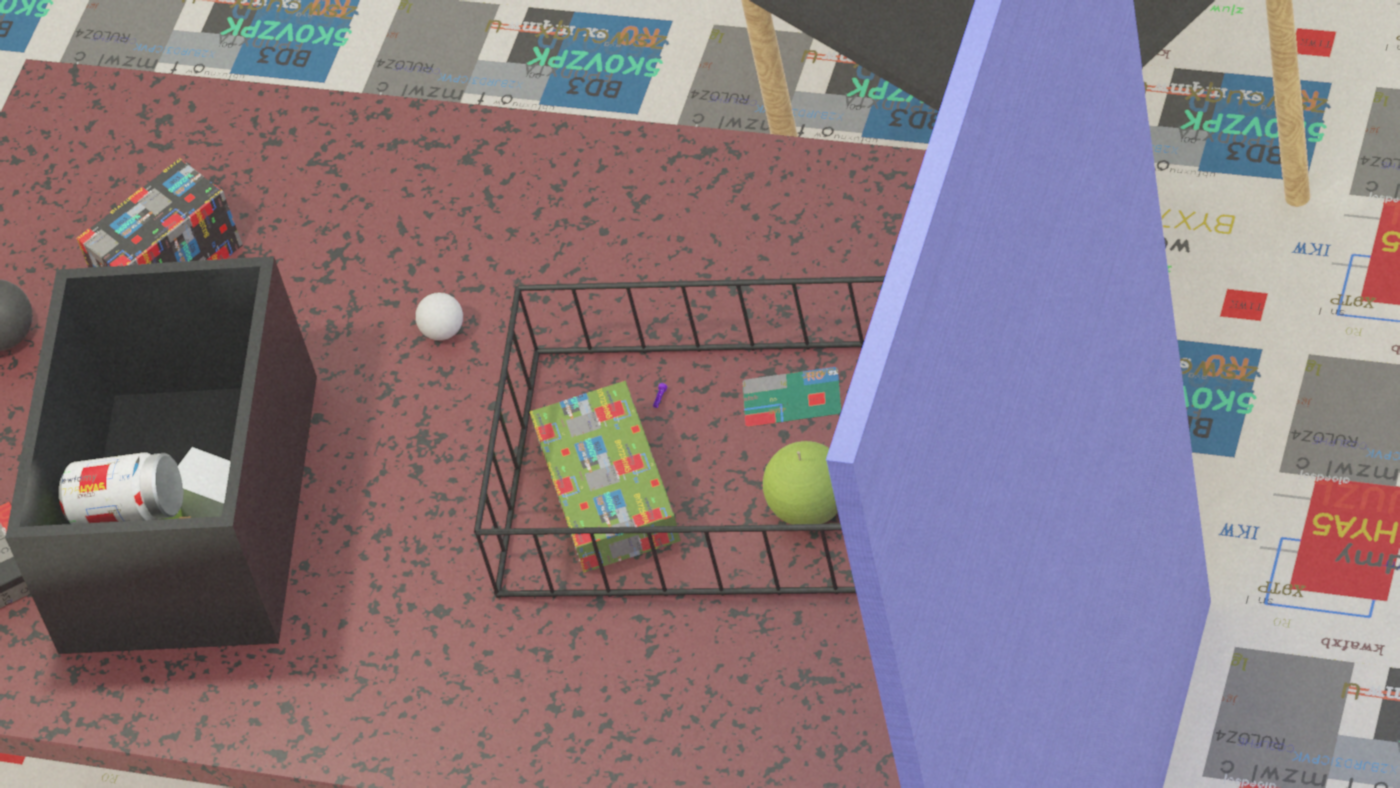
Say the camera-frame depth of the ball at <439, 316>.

It's about 4.21 m away.

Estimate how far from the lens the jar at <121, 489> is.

The depth is 4.01 m.

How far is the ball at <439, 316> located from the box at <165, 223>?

Best guess: 0.28 m.

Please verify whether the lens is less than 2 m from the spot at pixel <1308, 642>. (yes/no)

no

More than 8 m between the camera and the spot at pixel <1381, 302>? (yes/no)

no

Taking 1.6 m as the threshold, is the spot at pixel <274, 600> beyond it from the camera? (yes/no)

yes

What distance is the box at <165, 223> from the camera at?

4.28 m or so.

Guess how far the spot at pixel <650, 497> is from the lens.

Maybe 4.04 m.

